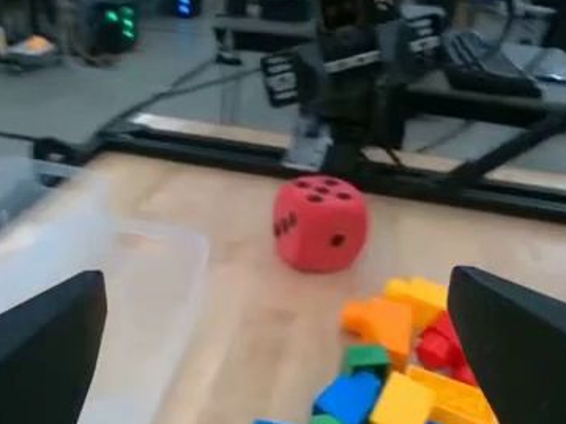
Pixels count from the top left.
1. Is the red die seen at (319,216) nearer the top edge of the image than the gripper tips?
Yes.
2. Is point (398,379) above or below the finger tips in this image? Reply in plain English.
In the image, point (398,379) is below the finger tips.
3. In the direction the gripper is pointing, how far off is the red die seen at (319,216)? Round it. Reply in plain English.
About 37 cm, forward only.
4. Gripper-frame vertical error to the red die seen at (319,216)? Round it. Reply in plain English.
It's 14 cm down.
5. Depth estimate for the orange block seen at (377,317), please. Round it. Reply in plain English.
Somewhere near 43 cm.
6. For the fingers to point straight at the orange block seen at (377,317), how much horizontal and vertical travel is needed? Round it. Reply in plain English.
Approximately 12 cm right and 19 cm down.
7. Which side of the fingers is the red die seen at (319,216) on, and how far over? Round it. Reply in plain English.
My estimate is 8 cm right.
